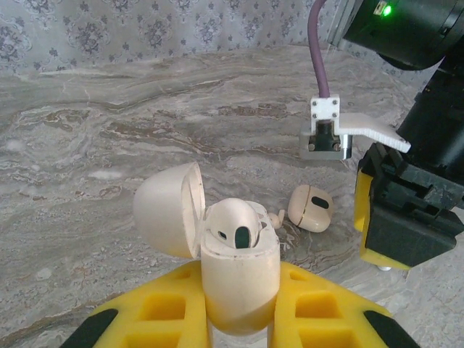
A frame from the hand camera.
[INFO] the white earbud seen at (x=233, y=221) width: 1.5 cm
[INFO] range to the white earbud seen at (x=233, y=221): 6.9 cm
